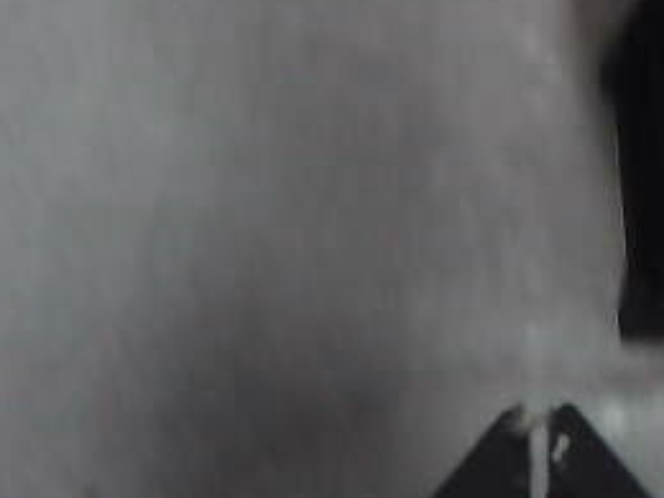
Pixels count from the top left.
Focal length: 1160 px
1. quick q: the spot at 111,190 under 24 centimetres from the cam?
No
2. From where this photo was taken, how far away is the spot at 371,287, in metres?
~0.374 metres
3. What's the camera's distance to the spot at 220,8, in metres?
~0.419 metres
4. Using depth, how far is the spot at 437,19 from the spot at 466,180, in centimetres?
~7.2 centimetres
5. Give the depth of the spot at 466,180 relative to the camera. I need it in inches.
~15.7 inches
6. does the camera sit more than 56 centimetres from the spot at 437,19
No
